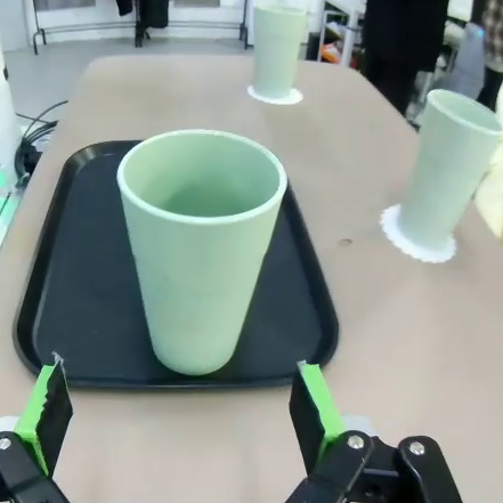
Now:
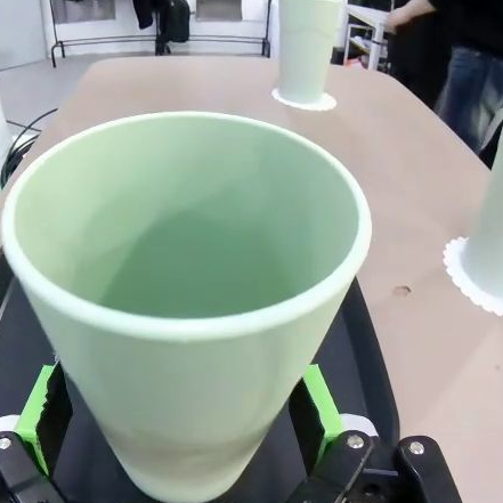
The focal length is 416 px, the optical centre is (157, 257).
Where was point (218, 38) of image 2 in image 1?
[196, 23]
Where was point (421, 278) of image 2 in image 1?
[361, 234]
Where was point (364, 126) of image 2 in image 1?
[325, 117]
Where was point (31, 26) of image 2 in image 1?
[13, 15]
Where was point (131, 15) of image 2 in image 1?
[111, 2]
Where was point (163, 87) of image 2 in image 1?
[155, 83]
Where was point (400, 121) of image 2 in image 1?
[356, 113]
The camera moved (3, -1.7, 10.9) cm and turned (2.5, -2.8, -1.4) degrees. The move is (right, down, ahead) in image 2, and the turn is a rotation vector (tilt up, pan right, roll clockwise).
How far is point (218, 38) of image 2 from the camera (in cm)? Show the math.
In image 1: (196, 23)
Lens distortion: too large to triangulate
Estimated depth ≈ 301.9 cm
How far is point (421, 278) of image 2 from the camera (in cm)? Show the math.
In image 1: (361, 234)
Lens distortion: too large to triangulate
Estimated depth ≈ 25.2 cm
